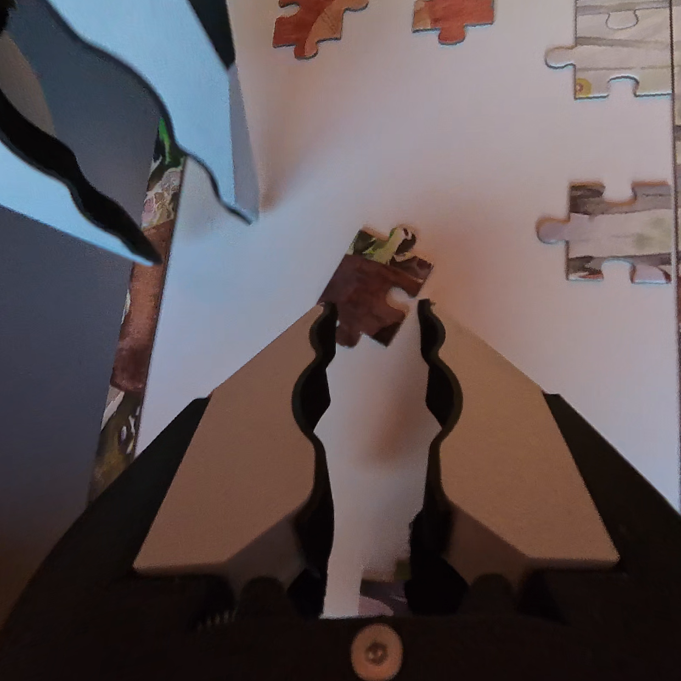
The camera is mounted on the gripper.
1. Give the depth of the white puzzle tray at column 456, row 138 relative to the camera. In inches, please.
About 6.5 in from the camera.
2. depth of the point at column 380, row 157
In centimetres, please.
17.2 cm.
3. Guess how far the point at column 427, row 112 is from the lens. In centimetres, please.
17.0 cm or so.
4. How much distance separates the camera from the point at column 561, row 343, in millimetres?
Close to 140 mm.
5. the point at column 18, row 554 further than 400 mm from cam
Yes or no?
No
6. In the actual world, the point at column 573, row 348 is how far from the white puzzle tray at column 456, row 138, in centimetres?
Roughly 8.9 cm in a straight line.
